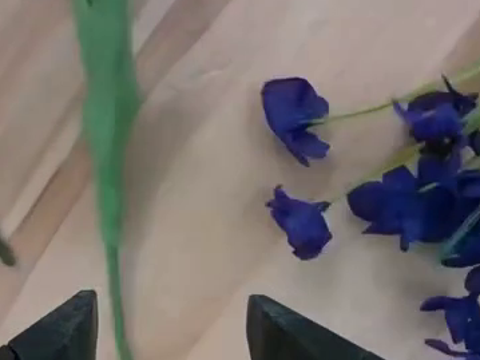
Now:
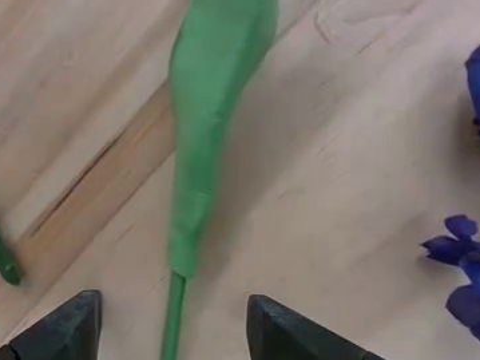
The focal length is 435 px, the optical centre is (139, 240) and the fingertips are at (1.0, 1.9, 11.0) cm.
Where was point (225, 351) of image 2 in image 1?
[157, 296]
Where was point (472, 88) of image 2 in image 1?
[265, 108]
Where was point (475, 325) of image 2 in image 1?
[293, 248]
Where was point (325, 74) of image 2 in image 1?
[181, 111]
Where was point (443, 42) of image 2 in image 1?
[247, 82]
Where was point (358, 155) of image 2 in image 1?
[213, 155]
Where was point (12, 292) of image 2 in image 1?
[10, 272]
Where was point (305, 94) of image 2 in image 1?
[171, 124]
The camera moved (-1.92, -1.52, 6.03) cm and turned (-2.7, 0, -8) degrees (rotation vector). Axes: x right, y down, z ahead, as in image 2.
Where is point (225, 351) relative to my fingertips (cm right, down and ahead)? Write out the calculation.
Match in image 1: (157, 296)
Lens distortion: small
With the camera's turn undone = (157, 296) rotated by (2.7, 0, 8) degrees = (150, 277)
Disparity in x = 150 - 225 = -75 px
Pixels from centre = 150 - 139 = 11 px
Depth = (focal length × move right - pixels from centre × move ahead) / disparity = (435 × (-1.92) - 11 × 6.03) / (-75) = (-835.2 - 66.33) / (-75) = -901.53 / (-75) = 12.0 cm
Right of the camera = (x - centre x) × depth / focal length = (225 - 139) × 12.0 / 435 = 2.4 cm
Down from the camera = (y - centre y) × depth / focal length = (351 - 240) × 12.0 / 435 = 3.1 cm
Offset = (right, down, depth) - fingertips = (2.4, 3.1, 12.0) - (1.0, 1.9, 11.0) = (1.4, 1.2, 1.0) cm
Would closing now pinch that exact spot? maybe
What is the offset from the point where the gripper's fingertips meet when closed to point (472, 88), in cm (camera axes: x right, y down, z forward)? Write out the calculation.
Match in image 1: (265, 108)
Lens distortion: small
With the camera's turn undone = (265, 108) rotated by (2.7, 0, 8) degrees = (286, 105)
Disparity in x = 286 - 472 = -186 px
Pixels from centre = 286 - 139 = 147 px
Depth = (focal length × move right - pixels from centre × move ahead) / disparity = (435 × (-1.92) - 147 × 6.03) / (-186) = (-835.2 - 886.41) / (-186) = -1721.61 / (-186) = 9.3 cm
Right of the camera = (x - centre x) × depth / focal length = (472 - 139) × 9.3 / 435 = 7.1 cm
Down from the camera = (y - centre y) × depth / focal length = (88 - 240) × 9.3 / 435 = -3.2 cm
Offset = (right, down, depth) - fingertips = (7.1, -3.2, 9.3) - (1.0, 1.9, 11.0) = (6.1, -5.1, -1.7) cm
Would closing now pinch that exact spot? no
